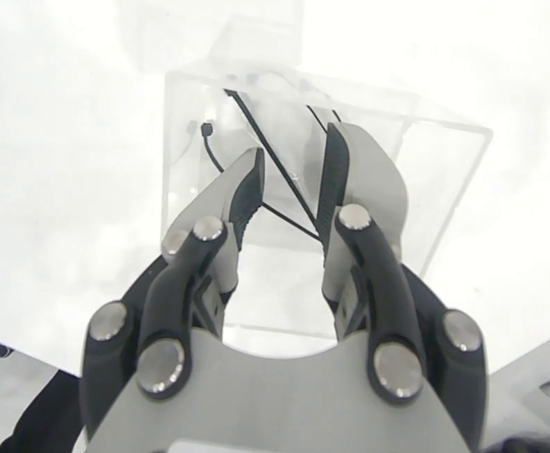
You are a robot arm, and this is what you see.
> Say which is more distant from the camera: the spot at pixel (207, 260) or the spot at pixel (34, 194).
the spot at pixel (34, 194)
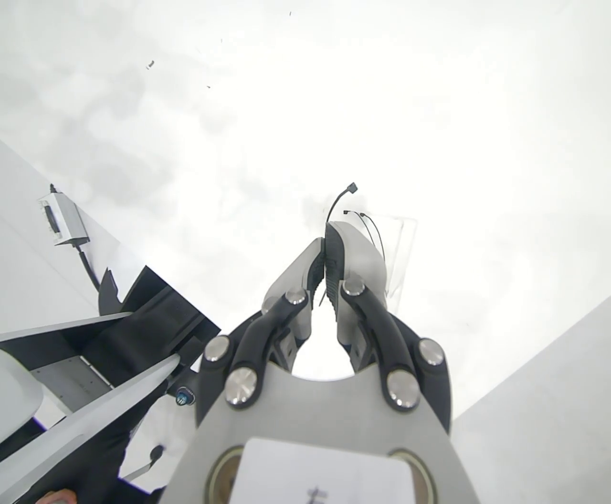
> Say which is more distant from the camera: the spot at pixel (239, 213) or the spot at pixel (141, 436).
the spot at pixel (141, 436)
